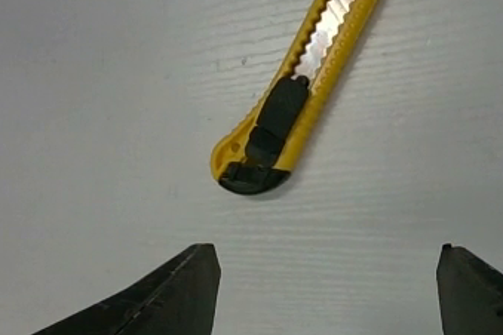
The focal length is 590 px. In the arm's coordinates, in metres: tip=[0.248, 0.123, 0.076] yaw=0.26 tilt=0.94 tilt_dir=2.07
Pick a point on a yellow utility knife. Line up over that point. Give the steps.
Yellow utility knife: at (307, 83)
Spot straight below the gripper: (388, 241)
Offset right in the picture ≈ -0.030 m
Offset up in the picture ≈ 0.062 m
Picture right, in the arm's axes = (cos(yaw), sin(yaw)) = (cos(0.26), sin(0.26)) = (0.966, 0.257)
Picture up, in the arm's axes = (-sin(yaw), cos(yaw)) = (-0.257, 0.966)
Move = offset right × picture right + offset up × picture up = -0.030 × (0.966, 0.257) + 0.062 × (-0.257, 0.966) = (-0.045, 0.052) m
Target = tip + move = (0.248, 0.123) + (-0.045, 0.052) = (0.203, 0.175) m
Distance to move = √((-0.045)² + 0.052²) = 0.069 m
Lined up to begin with (within 0.02 m)? 0.069 ≥ 0.02, so no
